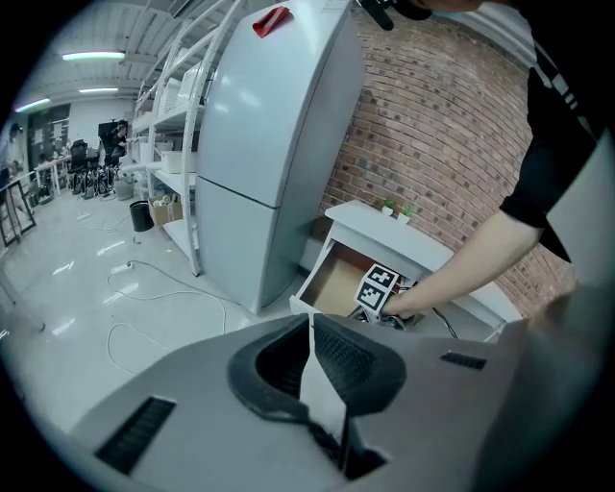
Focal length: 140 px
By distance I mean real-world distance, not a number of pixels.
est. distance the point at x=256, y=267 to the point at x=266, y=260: 63 millimeters.
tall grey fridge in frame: True.
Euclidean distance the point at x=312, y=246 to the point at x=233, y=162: 776 millimeters.
